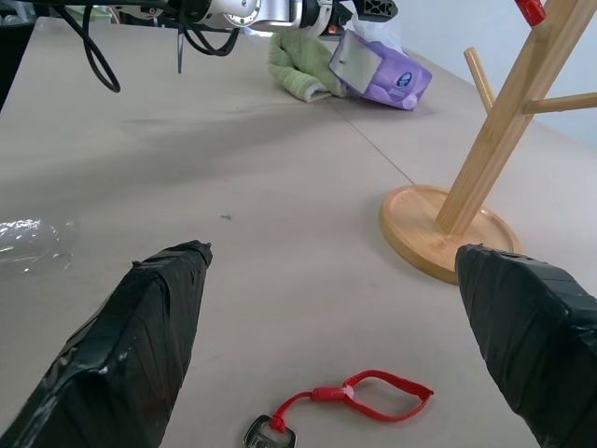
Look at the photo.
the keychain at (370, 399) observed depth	201 millimetres
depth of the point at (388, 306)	259 millimetres
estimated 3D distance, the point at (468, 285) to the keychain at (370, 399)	133 millimetres
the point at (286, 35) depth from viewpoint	533 millimetres
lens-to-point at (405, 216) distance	326 millimetres
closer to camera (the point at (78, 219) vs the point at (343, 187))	the point at (78, 219)
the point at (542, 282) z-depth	70 millimetres
